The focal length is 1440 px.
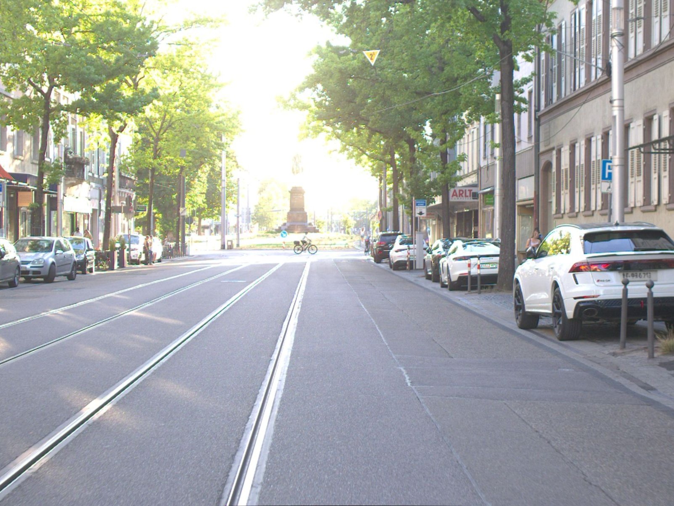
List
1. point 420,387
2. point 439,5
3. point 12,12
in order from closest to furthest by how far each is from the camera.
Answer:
point 420,387 → point 439,5 → point 12,12

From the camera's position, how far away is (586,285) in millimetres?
20549

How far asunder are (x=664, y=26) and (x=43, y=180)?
3473 centimetres

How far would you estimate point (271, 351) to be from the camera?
1847 cm

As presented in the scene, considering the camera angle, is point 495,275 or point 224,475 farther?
point 495,275

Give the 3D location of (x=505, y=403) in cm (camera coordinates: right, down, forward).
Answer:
(156, 138, 1334)

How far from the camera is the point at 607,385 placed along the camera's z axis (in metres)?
15.0

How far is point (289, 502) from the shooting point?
8.17 metres

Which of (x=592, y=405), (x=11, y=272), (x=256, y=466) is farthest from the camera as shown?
(x=11, y=272)

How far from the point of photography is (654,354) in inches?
730

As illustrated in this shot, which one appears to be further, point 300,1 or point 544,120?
point 544,120

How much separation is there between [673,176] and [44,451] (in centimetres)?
2984

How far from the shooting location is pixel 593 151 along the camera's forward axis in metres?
49.0

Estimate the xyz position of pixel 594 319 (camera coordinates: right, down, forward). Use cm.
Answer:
(367, 94, 2060)

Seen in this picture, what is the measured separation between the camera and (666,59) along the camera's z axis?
126 feet

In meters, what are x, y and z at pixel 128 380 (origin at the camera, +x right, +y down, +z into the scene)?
(-2.12, 1.29, 14.63)

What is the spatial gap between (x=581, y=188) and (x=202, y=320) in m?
28.7

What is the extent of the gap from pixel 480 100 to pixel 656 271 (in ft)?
99.0

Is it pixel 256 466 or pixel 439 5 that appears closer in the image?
pixel 256 466

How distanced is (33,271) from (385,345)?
84.2ft

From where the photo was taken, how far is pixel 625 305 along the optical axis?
2039 cm

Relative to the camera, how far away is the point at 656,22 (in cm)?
3935

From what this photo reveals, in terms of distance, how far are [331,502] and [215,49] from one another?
67129 mm
